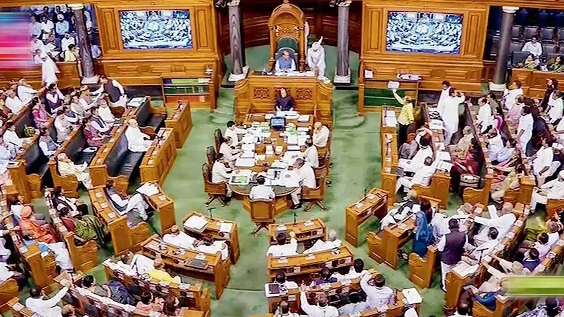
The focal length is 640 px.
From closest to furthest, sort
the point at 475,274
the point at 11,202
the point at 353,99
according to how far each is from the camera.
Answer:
the point at 475,274 < the point at 11,202 < the point at 353,99

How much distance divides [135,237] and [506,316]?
20.7 ft

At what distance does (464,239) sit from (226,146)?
5.26 m

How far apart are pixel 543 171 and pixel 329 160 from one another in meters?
4.37

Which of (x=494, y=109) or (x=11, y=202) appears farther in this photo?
(x=494, y=109)

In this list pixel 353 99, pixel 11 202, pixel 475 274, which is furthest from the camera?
pixel 353 99

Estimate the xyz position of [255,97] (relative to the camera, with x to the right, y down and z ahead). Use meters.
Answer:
(-0.63, -1.45, 15.25)

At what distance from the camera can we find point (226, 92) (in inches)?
672

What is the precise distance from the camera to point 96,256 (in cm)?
1120

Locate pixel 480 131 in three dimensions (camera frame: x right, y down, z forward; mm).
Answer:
(4202, -572, 13570)

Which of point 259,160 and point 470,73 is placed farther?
point 470,73

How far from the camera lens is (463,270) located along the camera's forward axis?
31.8ft

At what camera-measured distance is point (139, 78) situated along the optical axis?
55.3 ft

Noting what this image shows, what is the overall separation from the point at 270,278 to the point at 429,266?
8.36 feet

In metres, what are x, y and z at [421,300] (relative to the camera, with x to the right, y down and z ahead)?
(1.99, 2.04, 9.22)

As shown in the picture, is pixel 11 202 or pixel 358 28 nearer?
pixel 11 202

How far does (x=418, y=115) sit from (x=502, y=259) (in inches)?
215

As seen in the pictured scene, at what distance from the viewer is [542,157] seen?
40.2 ft

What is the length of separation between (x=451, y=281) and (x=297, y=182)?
3591 mm

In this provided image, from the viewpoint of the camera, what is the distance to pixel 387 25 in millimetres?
15805

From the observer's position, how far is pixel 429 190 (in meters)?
12.2

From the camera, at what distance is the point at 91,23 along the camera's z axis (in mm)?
17688

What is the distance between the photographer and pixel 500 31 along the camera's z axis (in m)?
15.7
